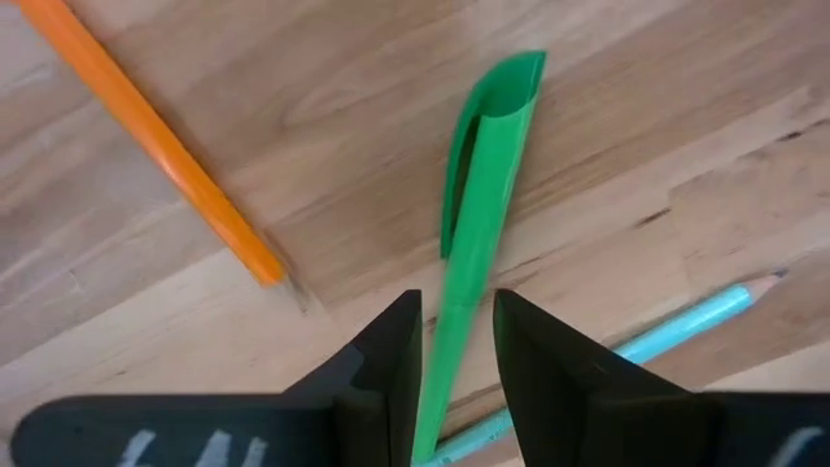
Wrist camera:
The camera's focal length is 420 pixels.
Which direction along each gripper axis, and how far, to get the fingertips on the light blue pencil at <687, 326> in centimetres? Reply in plain English.
7.6 centimeters right, 2.0 centimeters down and 2.1 centimeters forward in the hand's frame.
How far sideways, vertically and forward or back is the green pen at <486, 183> from the tool tip in centimetres? Tell me briefly.
Looks like 0.5 centimeters right, 3.1 centimeters up and 0.6 centimeters forward.
Compute the x-y correction (tool frame, no approach) needed to point the gripper at the orange pencil at <157, 135>. [centimetres] Reply in plain English.
7.1 centimeters left and 4.4 centimeters up to line up with the orange pencil at <157, 135>.
